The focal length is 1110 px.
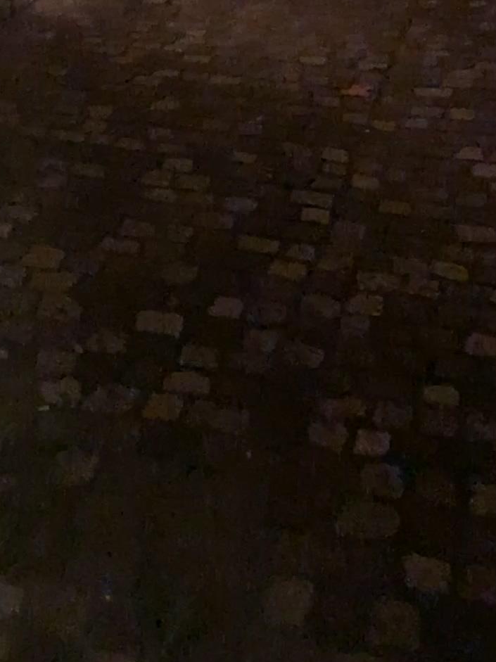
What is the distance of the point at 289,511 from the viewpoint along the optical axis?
6.00ft

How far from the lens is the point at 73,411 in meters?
2.01

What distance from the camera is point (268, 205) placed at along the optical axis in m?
2.80

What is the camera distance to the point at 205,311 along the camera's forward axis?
234cm

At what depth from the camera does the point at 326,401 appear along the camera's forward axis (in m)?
2.09

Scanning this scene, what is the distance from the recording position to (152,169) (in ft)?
9.73

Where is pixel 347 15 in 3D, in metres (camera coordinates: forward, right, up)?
(4.32, 0.40, 1.25)

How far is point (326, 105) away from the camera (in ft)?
11.4

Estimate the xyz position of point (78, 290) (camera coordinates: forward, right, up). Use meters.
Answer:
(2.38, -0.36, 0.09)

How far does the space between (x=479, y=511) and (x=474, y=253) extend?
3.02 ft

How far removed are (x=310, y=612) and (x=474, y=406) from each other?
2.04ft

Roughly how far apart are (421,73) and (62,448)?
91.3 inches

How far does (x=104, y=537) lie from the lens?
174cm

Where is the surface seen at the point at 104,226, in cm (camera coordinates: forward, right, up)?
(264, -34, 25)

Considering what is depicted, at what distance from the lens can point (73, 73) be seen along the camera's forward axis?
360 cm
